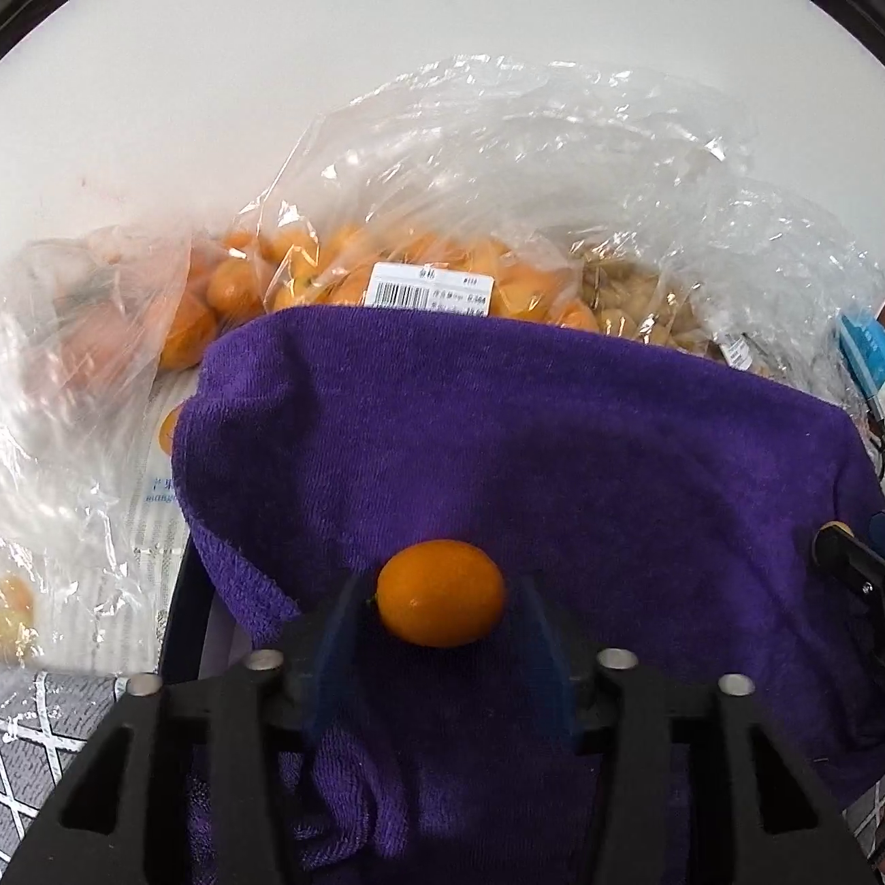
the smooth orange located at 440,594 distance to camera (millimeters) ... 103
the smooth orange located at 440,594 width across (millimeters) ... 34
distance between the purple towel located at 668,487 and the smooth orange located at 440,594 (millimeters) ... 115
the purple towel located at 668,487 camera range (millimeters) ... 160
